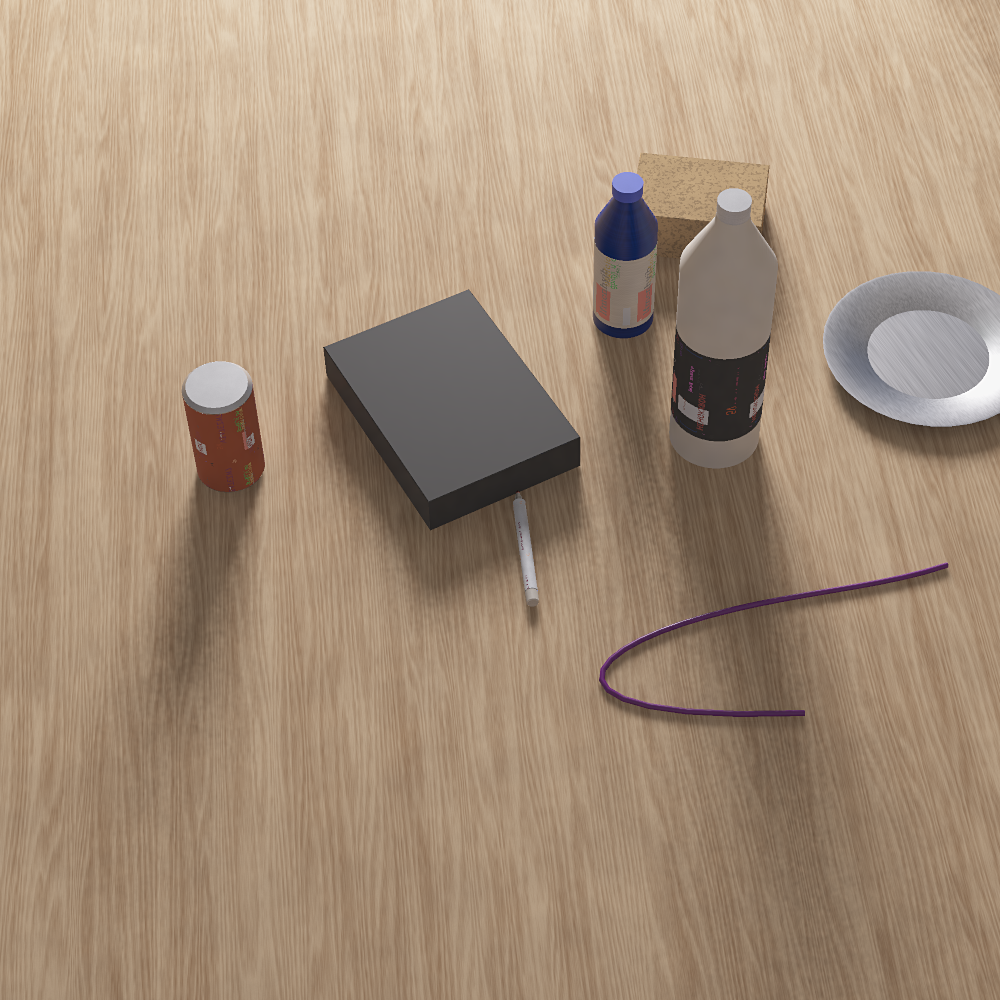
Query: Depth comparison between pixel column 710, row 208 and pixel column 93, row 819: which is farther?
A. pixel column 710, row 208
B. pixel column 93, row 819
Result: A. pixel column 710, row 208
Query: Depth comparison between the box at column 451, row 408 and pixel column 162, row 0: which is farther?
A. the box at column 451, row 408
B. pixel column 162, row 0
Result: B. pixel column 162, row 0
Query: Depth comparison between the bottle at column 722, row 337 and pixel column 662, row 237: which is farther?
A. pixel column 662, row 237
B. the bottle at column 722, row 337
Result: A. pixel column 662, row 237
